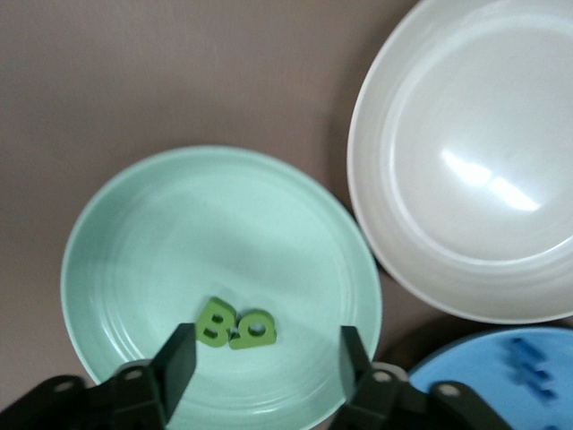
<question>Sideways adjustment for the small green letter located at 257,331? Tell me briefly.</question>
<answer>Should be 0.011 metres left.</answer>
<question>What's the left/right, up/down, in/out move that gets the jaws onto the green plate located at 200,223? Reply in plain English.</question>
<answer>0.046 metres left, 0.054 metres up and 0.060 metres forward in the gripper frame.</answer>
